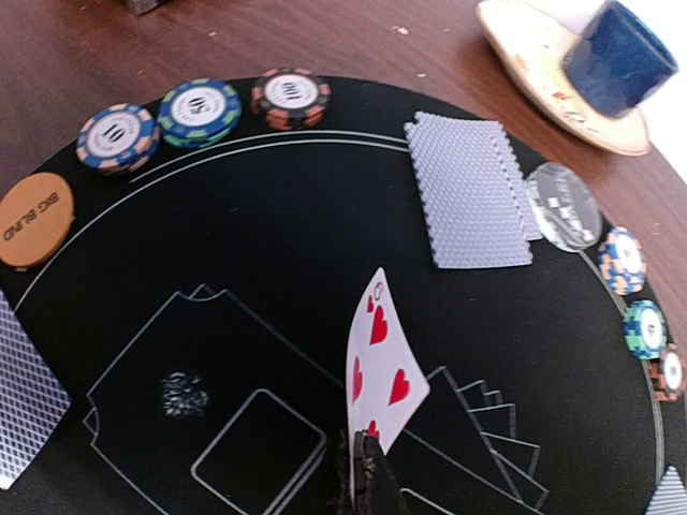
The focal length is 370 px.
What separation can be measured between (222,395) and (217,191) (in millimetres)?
88

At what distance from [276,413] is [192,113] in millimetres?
140

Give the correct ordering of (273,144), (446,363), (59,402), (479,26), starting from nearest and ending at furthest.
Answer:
(59,402)
(446,363)
(273,144)
(479,26)

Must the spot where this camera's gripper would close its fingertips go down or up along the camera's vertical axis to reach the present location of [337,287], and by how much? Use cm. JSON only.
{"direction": "up", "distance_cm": 4.1}

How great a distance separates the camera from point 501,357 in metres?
0.158

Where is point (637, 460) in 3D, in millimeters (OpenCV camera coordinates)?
(182, 130, 153)

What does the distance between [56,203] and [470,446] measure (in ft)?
0.714

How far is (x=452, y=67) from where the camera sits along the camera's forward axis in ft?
0.788

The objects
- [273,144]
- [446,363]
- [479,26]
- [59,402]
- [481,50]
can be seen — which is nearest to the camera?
[59,402]

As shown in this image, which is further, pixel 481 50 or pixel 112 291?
pixel 481 50

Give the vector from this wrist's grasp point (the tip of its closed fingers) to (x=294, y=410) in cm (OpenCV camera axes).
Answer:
(-2.2, 0.5, 3.8)

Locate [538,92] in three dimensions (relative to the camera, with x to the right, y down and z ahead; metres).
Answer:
(0.138, -0.118, 0.223)

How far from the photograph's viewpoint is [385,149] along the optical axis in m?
0.188

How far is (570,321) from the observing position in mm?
176

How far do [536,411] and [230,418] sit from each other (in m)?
0.141

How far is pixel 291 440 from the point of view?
0.410 feet

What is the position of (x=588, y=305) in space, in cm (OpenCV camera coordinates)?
(14.3, 3.0, 18.4)

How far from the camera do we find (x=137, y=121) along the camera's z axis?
148 mm

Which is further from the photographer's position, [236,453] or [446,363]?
[446,363]

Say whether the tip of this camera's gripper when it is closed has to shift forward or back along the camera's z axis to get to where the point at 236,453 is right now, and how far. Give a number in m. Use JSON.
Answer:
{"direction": "forward", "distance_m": 0.026}

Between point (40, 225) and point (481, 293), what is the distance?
0.212 metres

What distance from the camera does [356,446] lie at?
8.1cm

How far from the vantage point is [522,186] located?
0.199 meters

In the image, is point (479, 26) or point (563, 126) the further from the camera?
point (479, 26)

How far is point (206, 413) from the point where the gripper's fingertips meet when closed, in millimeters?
63

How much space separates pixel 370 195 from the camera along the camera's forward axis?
17.4 centimetres

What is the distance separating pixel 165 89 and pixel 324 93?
91 mm
